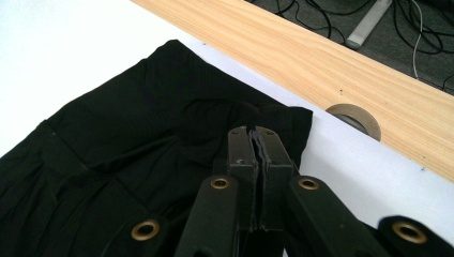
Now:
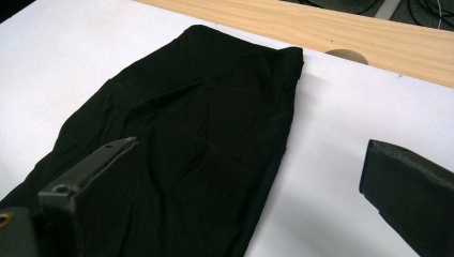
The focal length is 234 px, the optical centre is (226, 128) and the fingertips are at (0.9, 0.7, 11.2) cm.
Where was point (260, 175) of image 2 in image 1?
out of view
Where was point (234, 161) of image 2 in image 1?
out of view
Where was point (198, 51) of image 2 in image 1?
[173, 87]
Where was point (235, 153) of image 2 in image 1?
out of view
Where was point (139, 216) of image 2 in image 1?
out of view
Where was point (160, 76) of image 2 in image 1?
[116, 123]
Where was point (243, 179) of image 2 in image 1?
out of view
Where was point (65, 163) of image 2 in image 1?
out of view
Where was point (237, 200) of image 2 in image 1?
out of view
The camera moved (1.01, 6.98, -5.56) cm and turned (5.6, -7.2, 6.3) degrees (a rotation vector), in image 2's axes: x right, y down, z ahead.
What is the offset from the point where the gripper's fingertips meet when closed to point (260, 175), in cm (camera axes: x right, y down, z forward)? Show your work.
In image 1: out of view, so can't triangulate
Depth ~ 15.9 cm
Right of the camera = (x - centre x) * depth / focal length = (260 - 226) * 15.9 / 234 = 2.3 cm
Down from the camera = (y - centre y) * depth / focal length = (175 - 128) * 15.9 / 234 = 3.2 cm
Offset = (right, down, depth) - fingertips = (2.3, 3.2, 15.9) - (0.9, 0.7, 11.2) = (1.4, 2.5, 4.7) cm
Between the fingers? no
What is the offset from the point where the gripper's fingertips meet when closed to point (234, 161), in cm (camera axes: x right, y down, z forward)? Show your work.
In image 1: out of view, so can't triangulate
Depth ~ 16.3 cm
Right of the camera = (x - centre x) * depth / focal length = (234 - 226) * 16.3 / 234 = 0.6 cm
Down from the camera = (y - centre y) * depth / focal length = (161 - 128) * 16.3 / 234 = 2.3 cm
Offset = (right, down, depth) - fingertips = (0.6, 2.3, 16.3) - (0.9, 0.7, 11.2) = (-0.3, 1.6, 5.1) cm
Between the fingers? no
